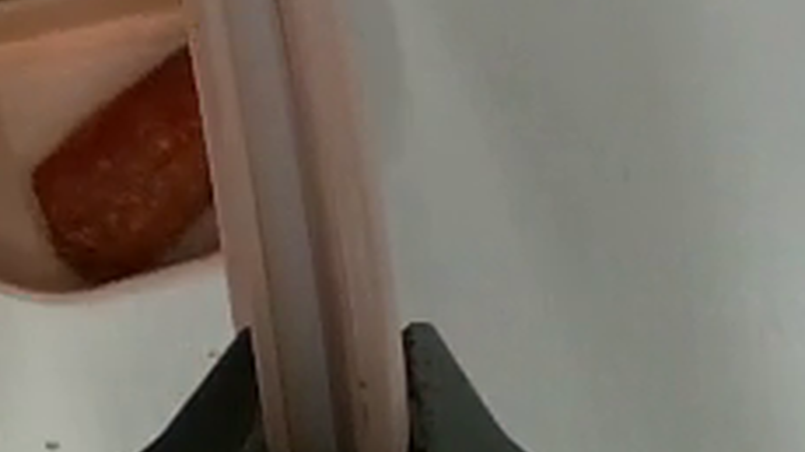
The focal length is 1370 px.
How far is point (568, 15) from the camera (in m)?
0.37
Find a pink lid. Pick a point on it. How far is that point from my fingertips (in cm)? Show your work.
Where the fingertips would meet: pixel (338, 360), depth ≈ 14.9 cm
Pink lid: pixel (299, 215), depth ≈ 10.4 cm
Forward = object depth - fingertip depth = 10.4 - 14.9 = -4.5 cm
Right of the fingertips ≈ -0.3 cm
Down from the fingertips ≈ -1.7 cm
Distance = √(forward² + right² + down²) = √((-4.5)² + (-0.3)² + (-1.7)²) = 4.8 cm
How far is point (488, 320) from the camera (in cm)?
35.7
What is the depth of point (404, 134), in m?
0.36
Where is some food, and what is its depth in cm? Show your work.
Pixel: (120, 190)
Edge pixels: (88, 118), (192, 222)
Span in pixels = √((192 - 88)² + (222 - 118)²) = 147 px
Actual span ≈ 3.6 cm
Depth = focal length × actual span / span in pixels = 1370 × 3.6 / 147 = 33.6 cm
